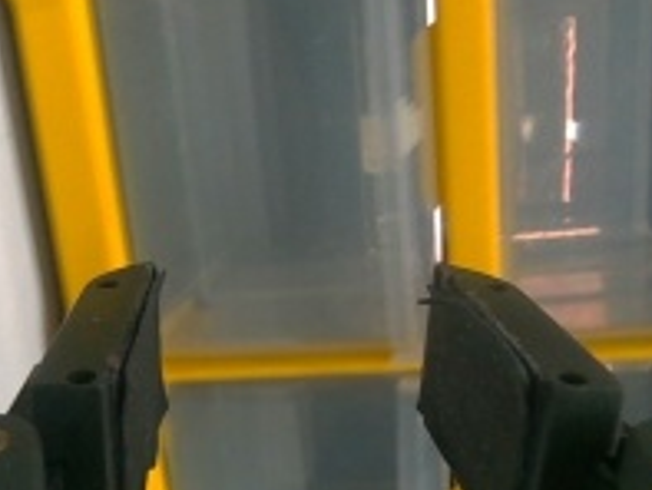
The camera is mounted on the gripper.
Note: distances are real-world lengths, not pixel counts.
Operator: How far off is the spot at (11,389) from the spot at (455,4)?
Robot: 5 inches
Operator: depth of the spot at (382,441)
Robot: 8 inches
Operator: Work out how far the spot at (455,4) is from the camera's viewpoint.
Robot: 7 inches
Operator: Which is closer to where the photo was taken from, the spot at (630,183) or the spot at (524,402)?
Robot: the spot at (524,402)
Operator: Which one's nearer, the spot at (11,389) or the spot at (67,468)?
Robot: the spot at (67,468)
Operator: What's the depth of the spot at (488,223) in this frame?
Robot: 7 inches
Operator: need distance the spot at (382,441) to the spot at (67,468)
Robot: 5 inches
